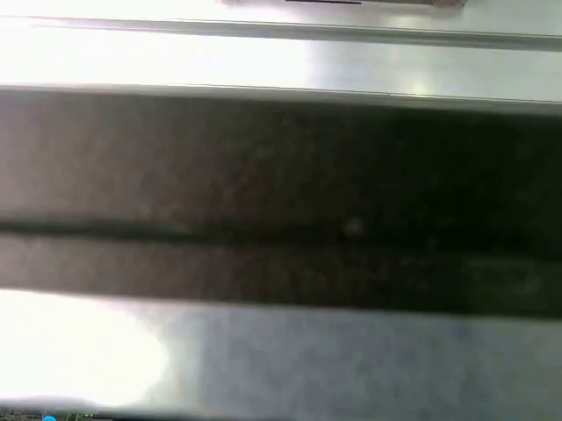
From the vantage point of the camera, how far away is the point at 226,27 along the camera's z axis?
202 mm

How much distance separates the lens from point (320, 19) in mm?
202

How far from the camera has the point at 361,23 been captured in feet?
0.660

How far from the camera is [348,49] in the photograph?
0.199 m

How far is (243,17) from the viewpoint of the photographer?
20.2 cm

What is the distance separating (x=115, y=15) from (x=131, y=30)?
0.042 ft

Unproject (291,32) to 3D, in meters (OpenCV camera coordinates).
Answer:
(0.007, -0.106, 0.202)

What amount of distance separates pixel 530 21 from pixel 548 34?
0.012 meters

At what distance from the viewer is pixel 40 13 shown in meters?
0.202

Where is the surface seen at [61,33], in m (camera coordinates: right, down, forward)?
(-0.128, -0.106, 0.202)

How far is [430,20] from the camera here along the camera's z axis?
201 mm

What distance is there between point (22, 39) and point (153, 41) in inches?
3.01

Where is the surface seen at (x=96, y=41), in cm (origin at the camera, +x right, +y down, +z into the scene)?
(-10.7, -10.1, 20.1)

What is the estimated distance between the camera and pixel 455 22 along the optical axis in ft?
0.657

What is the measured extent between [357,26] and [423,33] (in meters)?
0.038

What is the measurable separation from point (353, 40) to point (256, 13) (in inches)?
2.31

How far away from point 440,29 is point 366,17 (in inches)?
1.70

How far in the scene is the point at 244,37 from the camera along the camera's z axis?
0.201 m
